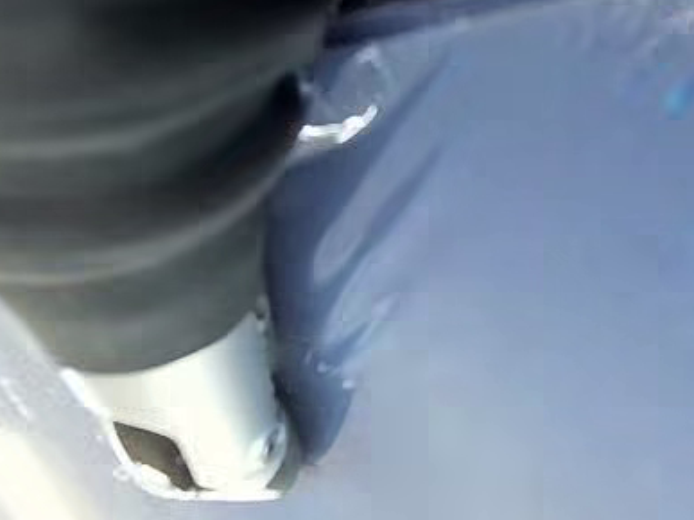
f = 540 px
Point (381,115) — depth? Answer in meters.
Somewhere near 0.106 meters.
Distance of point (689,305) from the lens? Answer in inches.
Its depth is about 3.5 inches.
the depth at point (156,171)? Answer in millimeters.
Around 81 millimeters.
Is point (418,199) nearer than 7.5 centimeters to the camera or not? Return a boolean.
False
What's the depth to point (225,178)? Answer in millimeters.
I'd estimate 88 millimeters.
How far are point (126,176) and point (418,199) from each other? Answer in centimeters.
That's roughly 6.8 centimeters.
